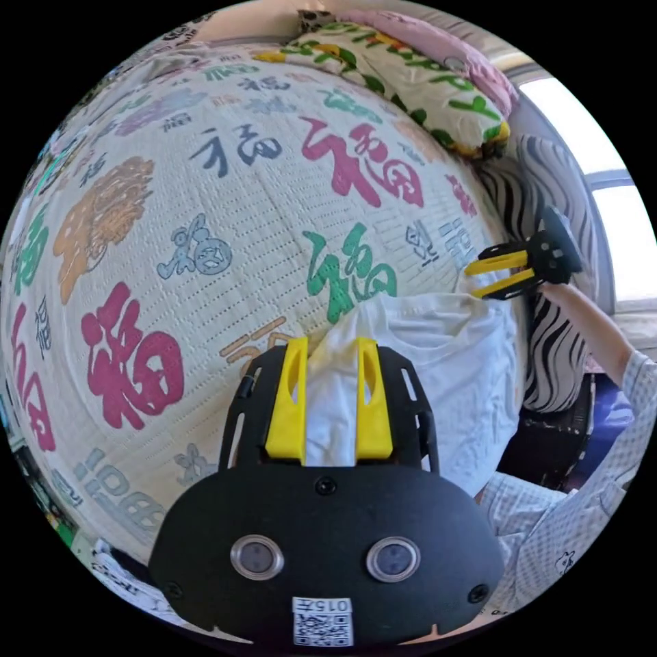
less depth (the point at 182,322 vs the point at 291,218) = the point at 182,322
camera-to-point at 360,459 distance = 2.4 in
lens-to-point at 402,411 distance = 2.9 in
the point at 322,242 z-depth = 6.9 in
distance from camera to the point at 291,172 = 6.5 in
sensor-to-point at 406,449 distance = 2.3 in
